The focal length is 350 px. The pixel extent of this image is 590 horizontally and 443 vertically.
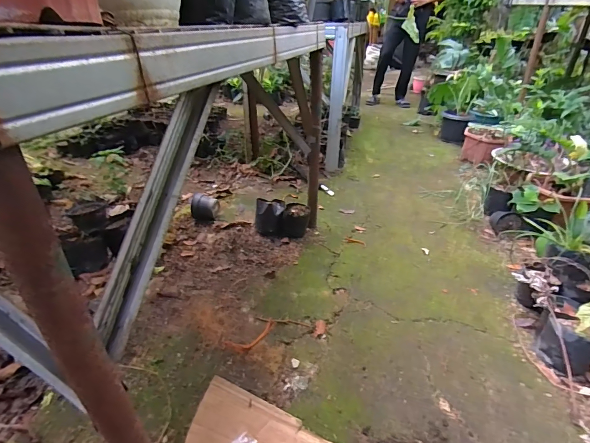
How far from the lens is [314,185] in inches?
59.13

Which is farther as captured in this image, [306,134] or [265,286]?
[306,134]

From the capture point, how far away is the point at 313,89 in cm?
132.8

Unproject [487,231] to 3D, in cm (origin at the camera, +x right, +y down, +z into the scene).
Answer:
(90.1, 4.6, 163.9)

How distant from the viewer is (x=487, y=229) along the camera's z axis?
165.5 centimetres

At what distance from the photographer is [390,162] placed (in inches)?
92.52

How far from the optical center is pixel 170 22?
0.57 meters

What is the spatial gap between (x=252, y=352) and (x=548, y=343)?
856 mm

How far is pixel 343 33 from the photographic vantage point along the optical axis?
1.80m

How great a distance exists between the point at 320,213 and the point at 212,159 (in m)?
1.03

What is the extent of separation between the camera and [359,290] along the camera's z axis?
1.25m

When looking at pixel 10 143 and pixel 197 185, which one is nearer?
pixel 10 143

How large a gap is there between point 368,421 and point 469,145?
6.733 feet

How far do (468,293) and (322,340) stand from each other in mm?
591

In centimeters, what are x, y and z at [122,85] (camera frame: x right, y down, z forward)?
(-18.3, -14.4, 37.1)

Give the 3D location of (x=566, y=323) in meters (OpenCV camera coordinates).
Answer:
(0.786, 0.295, 1.014)

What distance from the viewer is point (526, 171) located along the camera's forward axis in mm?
1697

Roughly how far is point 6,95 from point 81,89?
75 mm

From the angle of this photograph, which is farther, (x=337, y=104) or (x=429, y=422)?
(x=337, y=104)

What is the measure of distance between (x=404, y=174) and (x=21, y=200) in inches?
82.45

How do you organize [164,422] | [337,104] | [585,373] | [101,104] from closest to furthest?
[101,104]
[164,422]
[585,373]
[337,104]

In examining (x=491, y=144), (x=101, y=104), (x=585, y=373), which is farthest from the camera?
(x=491, y=144)

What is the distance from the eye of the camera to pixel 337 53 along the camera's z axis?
1848 mm
